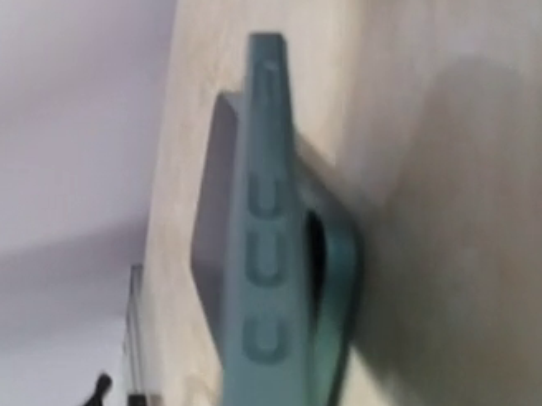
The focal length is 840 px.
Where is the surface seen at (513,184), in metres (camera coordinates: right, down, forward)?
(0.035, -0.003, 0.118)

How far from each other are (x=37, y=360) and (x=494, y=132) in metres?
0.58

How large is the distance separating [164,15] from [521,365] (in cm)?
43.6

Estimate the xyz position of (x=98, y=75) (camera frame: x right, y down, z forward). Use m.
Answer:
(-0.110, -0.082, 0.528)

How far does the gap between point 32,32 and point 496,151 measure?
43.3 cm

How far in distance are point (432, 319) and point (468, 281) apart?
14 mm

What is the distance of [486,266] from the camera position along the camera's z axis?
0.408ft

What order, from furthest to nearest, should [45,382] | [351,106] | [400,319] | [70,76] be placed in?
[45,382]
[70,76]
[351,106]
[400,319]

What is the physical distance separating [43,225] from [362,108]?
43.9 cm

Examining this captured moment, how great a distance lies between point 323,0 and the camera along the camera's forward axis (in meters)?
0.21

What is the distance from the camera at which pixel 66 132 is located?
54.5cm

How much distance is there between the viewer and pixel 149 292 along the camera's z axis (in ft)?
1.67

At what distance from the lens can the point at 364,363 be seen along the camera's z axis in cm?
16.9

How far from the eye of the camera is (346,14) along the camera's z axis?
192 millimetres

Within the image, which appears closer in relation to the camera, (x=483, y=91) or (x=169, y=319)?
(x=483, y=91)

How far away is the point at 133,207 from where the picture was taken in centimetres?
58.5

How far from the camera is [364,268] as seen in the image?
17.3cm

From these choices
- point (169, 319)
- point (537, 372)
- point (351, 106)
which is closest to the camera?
point (537, 372)

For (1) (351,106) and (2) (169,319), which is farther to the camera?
(2) (169,319)

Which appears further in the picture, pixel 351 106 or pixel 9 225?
pixel 9 225

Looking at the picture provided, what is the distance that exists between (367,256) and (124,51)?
0.38 m

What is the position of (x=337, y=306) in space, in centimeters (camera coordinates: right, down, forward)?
(1.4, 2.1, 17.2)

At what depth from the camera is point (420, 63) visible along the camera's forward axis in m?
0.15
